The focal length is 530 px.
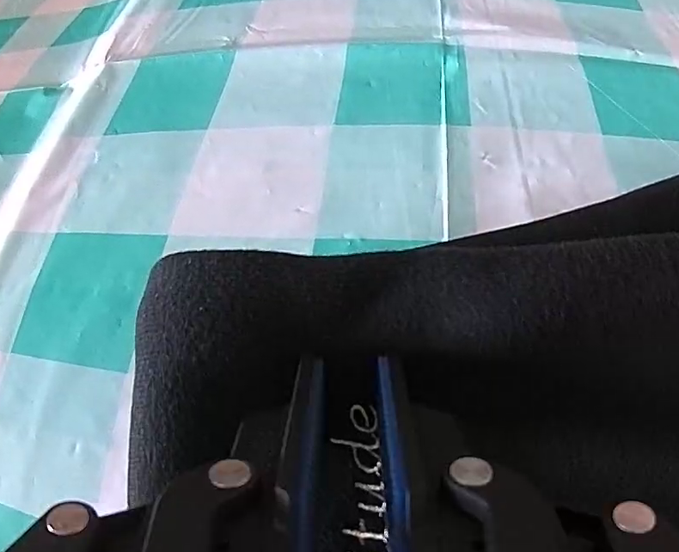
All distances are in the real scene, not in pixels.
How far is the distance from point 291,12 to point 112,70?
3.99 inches

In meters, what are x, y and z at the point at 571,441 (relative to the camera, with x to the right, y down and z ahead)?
(0.052, 0.038, 0.109)

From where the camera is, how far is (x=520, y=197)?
17.4 cm

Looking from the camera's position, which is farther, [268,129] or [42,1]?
[42,1]

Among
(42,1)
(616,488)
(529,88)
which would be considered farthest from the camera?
(42,1)

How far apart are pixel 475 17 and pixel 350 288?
0.627ft

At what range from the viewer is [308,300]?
114 mm

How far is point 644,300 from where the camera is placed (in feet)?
0.35

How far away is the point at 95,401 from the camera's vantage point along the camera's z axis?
15.5 cm

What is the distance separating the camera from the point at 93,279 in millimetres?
179

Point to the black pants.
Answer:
(528, 332)

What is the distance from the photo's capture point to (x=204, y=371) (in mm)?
108

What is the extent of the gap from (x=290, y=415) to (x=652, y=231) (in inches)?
4.84

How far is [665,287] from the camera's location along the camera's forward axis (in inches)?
4.24

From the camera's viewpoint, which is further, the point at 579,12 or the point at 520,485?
the point at 579,12

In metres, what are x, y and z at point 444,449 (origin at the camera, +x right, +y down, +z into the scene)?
(0.017, 0.029, 0.083)

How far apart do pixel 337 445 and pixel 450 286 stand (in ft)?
0.14

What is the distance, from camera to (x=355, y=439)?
108mm
